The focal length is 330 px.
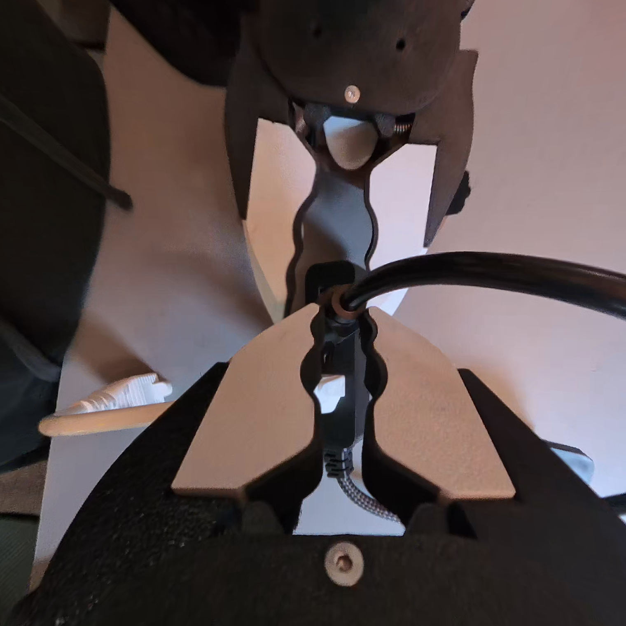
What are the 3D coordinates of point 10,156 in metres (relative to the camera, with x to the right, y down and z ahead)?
(-0.172, -0.088, 0.218)

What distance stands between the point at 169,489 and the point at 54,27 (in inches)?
12.91

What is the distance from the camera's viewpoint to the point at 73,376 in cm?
26.7

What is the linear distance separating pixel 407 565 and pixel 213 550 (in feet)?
0.097

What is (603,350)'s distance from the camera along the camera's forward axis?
0.210 metres

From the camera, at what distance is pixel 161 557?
5.4cm

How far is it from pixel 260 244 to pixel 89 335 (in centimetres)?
18.9

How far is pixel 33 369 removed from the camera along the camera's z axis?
0.771ft

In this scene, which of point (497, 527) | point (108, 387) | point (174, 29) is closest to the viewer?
point (497, 527)

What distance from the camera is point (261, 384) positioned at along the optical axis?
89mm

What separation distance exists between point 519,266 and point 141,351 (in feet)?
0.862

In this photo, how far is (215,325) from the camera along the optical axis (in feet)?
0.837

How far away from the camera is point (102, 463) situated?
0.257 meters

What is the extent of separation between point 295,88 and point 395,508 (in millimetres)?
144

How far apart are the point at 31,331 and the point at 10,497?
1.254m

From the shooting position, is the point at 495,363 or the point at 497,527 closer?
the point at 497,527

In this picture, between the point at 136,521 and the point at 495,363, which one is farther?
the point at 495,363

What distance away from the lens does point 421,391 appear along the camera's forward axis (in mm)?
82

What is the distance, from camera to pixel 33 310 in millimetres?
237

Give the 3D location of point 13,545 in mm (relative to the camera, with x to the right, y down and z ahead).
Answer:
(-263, 209, 312)

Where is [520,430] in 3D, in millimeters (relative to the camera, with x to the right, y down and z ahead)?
(48, 27, 69)

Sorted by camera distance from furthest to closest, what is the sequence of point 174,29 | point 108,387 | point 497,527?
point 174,29
point 108,387
point 497,527
